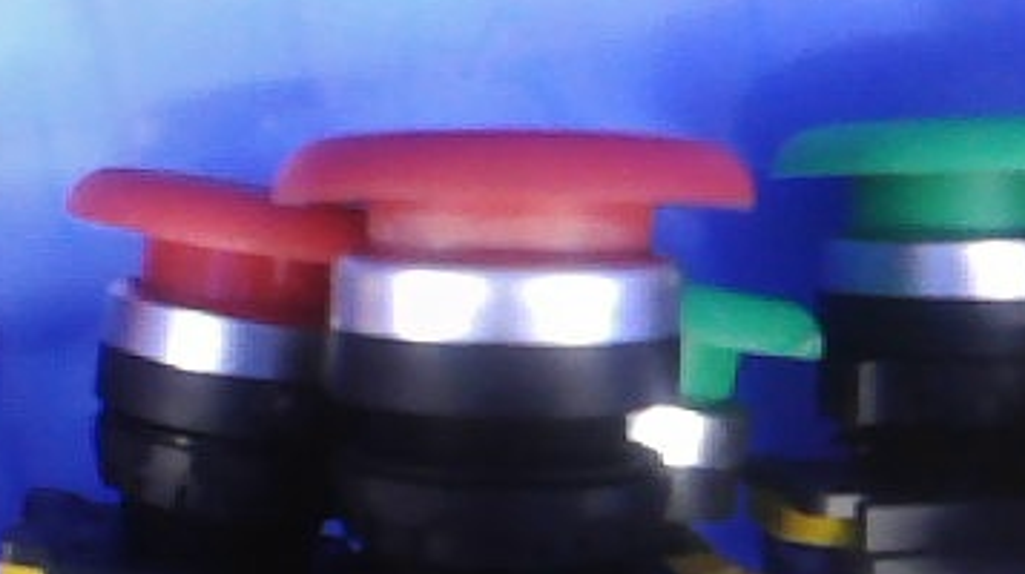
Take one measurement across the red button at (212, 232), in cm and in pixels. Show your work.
Real size ≈ 1.2 cm
Endpoints: (198, 306), (223, 182)
Apparent size = sqrt((223 - 198)^2 + (306 - 182)^2) = 126 px
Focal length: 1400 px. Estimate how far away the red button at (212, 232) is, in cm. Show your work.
Depth = focal length * real size / apparent size = 1400 * 1.2 / 126 = 13.3 cm
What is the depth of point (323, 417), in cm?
13.4
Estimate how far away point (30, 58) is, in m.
0.16
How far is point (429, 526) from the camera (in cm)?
10.9
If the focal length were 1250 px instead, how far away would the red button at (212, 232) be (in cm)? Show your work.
Depth = focal length * real size / apparent size = 1250 * 1.2 / 126 = 11.9 cm
